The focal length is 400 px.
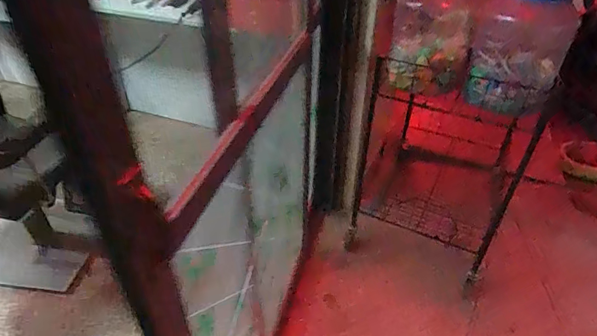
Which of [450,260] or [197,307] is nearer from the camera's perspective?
[197,307]

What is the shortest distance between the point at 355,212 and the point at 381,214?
0.104 metres

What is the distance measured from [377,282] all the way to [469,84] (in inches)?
31.18

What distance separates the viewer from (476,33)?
1.263 metres

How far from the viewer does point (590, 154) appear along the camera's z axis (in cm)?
216.2

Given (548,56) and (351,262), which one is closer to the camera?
(548,56)

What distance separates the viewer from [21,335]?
136.6cm

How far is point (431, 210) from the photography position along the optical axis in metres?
1.558

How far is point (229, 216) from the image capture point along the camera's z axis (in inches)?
28.28

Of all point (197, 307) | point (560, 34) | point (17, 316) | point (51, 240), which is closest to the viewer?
point (197, 307)

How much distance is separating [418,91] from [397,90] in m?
0.064

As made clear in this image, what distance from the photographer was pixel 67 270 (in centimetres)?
154.7

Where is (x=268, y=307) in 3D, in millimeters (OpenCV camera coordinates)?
(-82, 374, 1076)

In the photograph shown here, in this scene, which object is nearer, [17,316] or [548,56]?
[548,56]

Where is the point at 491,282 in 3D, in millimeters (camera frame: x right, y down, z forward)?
(745, 441, 1547)

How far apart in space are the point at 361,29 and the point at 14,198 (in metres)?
1.271

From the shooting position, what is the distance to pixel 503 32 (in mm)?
1147

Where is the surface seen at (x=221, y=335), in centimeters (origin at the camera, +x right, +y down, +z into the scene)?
(-15.2, 33.0, 79.1)

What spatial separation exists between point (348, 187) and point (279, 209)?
2.052ft

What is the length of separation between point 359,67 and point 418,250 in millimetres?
740

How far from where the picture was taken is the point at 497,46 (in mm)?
1156

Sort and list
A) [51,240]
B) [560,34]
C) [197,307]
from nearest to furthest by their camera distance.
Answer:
[197,307]
[560,34]
[51,240]

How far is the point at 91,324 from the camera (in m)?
1.373
